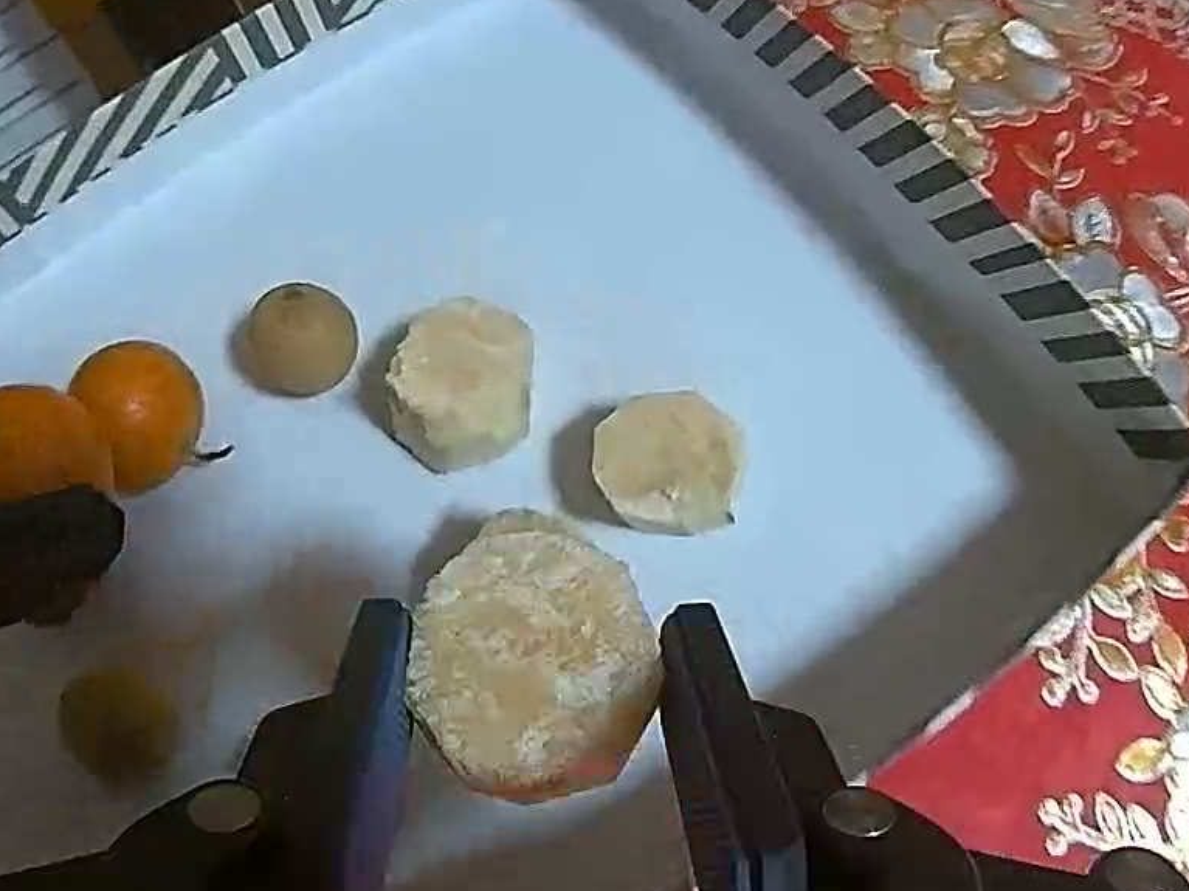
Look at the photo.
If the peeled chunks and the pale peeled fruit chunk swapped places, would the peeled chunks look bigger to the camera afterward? Yes
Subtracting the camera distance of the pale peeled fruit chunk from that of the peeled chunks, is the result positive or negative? Positive
